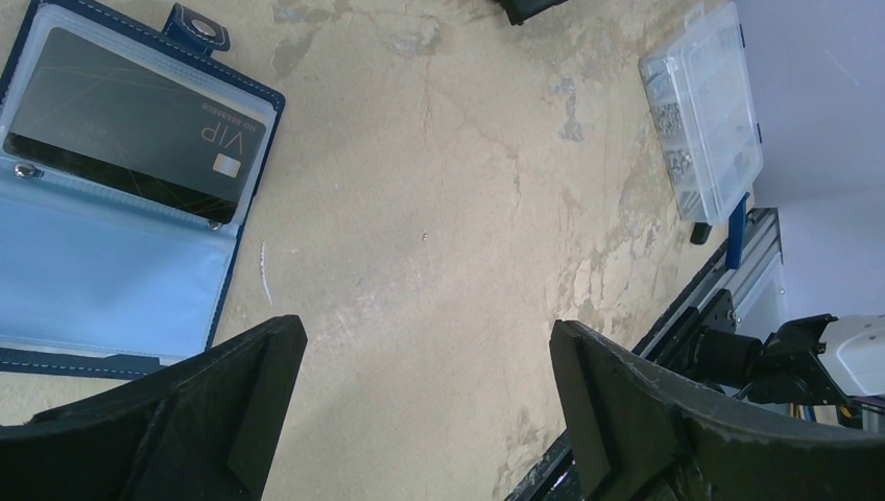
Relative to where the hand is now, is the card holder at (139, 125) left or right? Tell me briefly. My answer: left.
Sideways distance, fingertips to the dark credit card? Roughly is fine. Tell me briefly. Roughly 14 centimeters left.
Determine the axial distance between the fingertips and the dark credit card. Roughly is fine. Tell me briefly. 9 centimeters from the fingertips.
